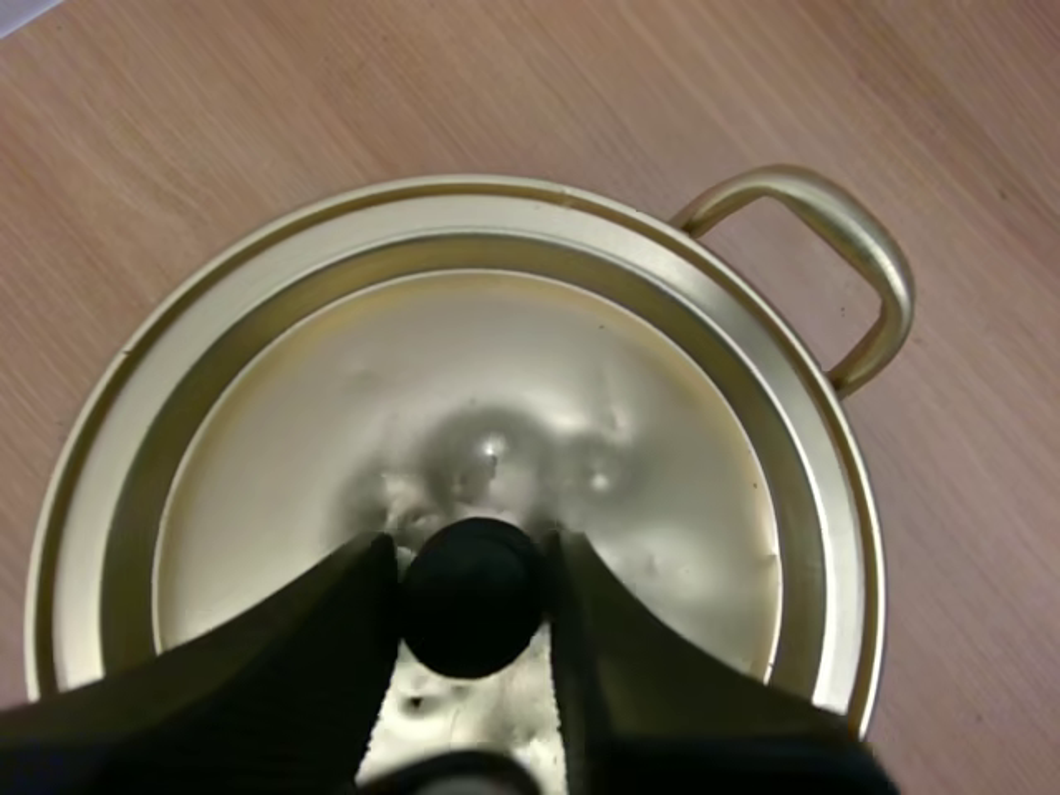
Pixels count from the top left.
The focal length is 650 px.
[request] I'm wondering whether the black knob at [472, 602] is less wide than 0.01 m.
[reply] Nope.
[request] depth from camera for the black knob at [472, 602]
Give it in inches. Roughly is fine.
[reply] 4 in.
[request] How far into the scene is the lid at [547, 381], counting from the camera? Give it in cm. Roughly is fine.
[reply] 14 cm.
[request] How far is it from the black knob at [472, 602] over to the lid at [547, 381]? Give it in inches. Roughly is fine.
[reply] 2 in.
